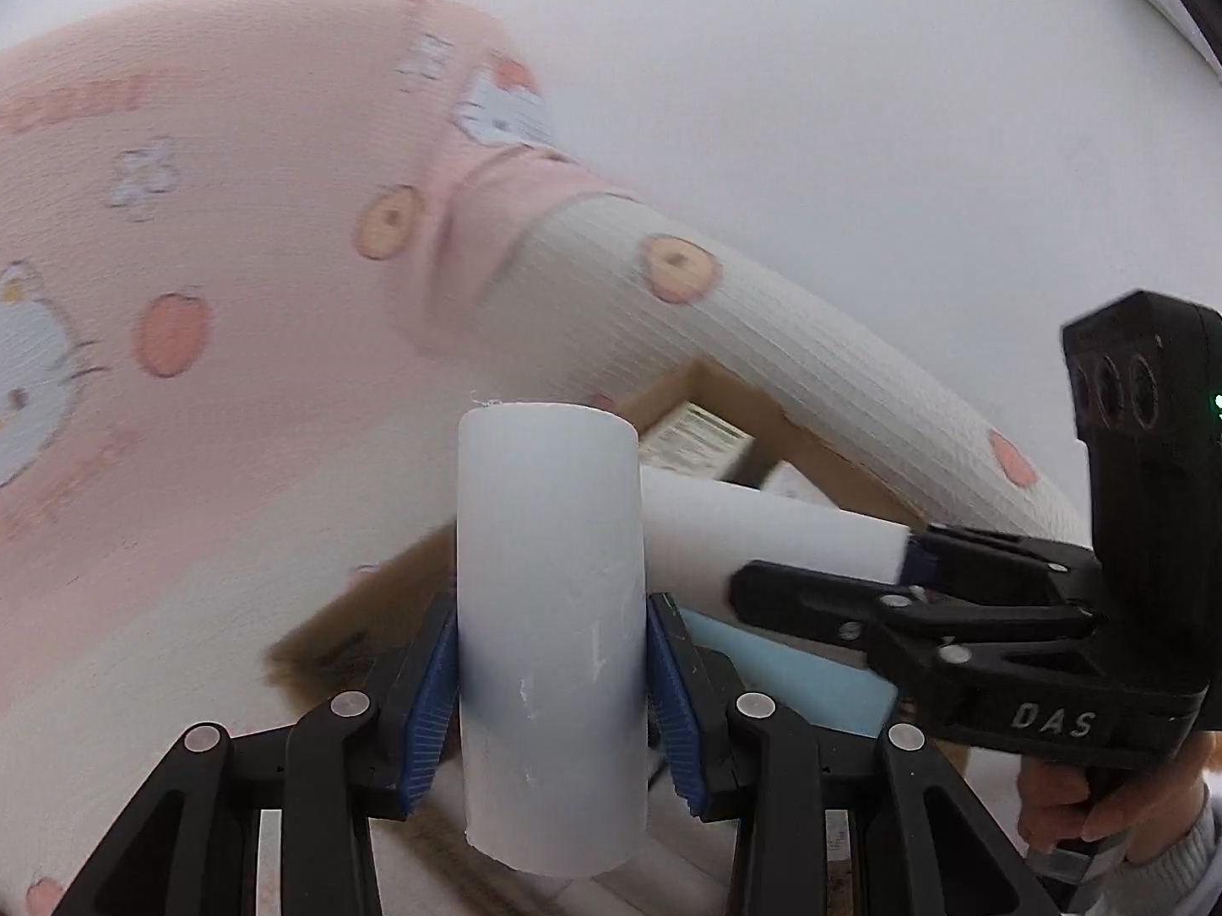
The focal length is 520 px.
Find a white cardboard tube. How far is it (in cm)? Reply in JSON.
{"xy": [550, 485], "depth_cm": 10.4}
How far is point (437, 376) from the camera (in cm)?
53.6
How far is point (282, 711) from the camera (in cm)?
29.9
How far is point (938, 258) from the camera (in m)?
0.336
